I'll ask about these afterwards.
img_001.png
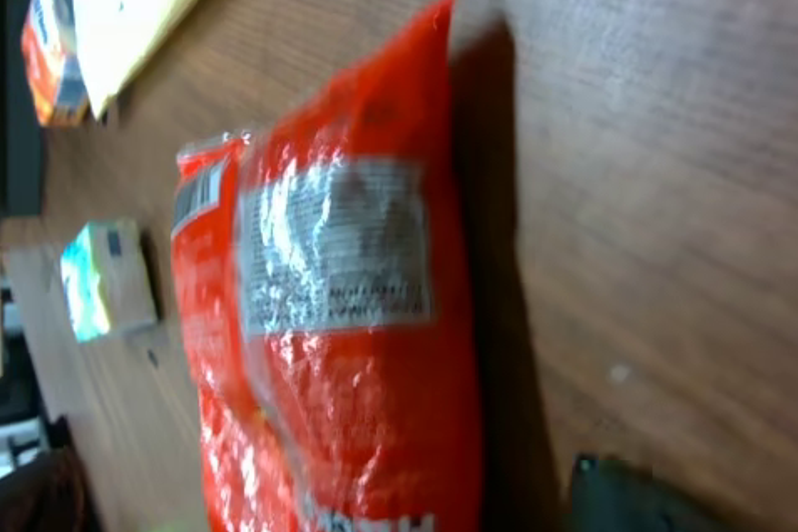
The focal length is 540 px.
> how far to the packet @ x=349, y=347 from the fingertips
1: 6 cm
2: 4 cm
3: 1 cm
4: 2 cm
4
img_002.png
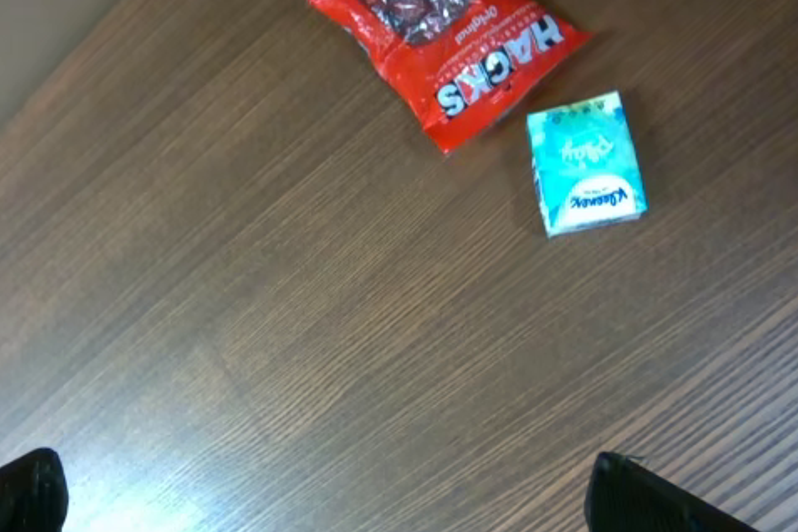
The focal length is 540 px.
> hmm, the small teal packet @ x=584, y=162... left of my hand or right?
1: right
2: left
1
